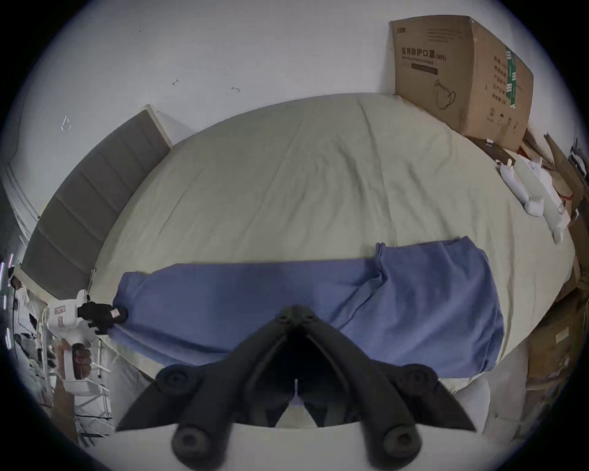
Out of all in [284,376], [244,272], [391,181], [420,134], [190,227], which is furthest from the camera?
[420,134]

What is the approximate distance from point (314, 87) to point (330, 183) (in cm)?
84.8

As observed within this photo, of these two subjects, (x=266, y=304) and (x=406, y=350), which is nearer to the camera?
(x=406, y=350)

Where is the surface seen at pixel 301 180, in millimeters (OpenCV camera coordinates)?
(13, -105, 320)

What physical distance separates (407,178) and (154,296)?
0.508 meters

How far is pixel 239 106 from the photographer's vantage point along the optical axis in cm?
80.8

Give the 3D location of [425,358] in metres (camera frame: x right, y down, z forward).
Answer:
(0.137, 0.129, 0.118)

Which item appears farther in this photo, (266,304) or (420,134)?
(420,134)

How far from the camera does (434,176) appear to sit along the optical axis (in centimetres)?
26.2

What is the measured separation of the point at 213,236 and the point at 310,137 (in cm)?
35.1

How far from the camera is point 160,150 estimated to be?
818 millimetres

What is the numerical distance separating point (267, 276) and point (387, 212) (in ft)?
0.643

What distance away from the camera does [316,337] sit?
0.071m

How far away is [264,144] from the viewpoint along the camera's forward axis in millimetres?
455

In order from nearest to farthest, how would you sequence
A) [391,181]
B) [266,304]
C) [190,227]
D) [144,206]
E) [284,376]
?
[284,376]
[266,304]
[391,181]
[190,227]
[144,206]

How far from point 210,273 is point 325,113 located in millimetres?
634

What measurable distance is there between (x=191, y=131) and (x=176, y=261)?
1.061m

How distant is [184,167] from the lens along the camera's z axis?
530 mm

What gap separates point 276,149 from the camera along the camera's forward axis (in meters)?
0.417

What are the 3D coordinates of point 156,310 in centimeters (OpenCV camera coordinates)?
(-23.0, 12.4, 21.4)

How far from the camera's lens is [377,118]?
0.450 m

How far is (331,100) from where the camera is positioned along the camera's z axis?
0.660 metres
